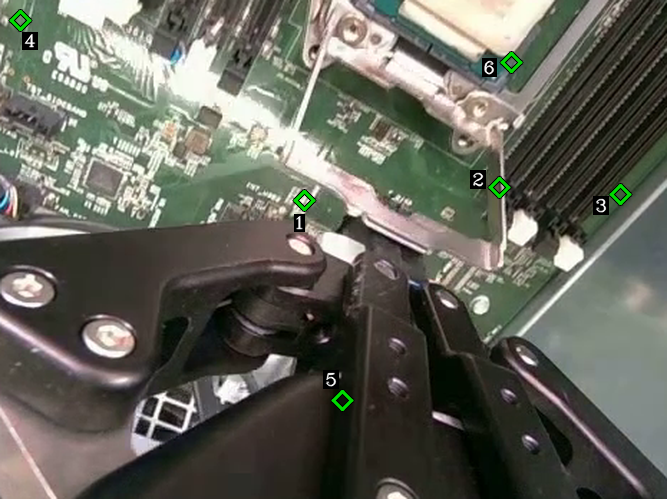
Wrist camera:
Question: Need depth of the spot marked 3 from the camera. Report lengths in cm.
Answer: 19.8 cm

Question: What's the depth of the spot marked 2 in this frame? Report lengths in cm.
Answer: 18.8 cm

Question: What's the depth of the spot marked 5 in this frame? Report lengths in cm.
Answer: 7.9 cm

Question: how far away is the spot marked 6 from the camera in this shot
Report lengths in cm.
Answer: 17.2 cm

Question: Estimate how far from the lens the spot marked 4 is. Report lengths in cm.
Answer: 17.2 cm

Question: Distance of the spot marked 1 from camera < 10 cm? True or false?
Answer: False

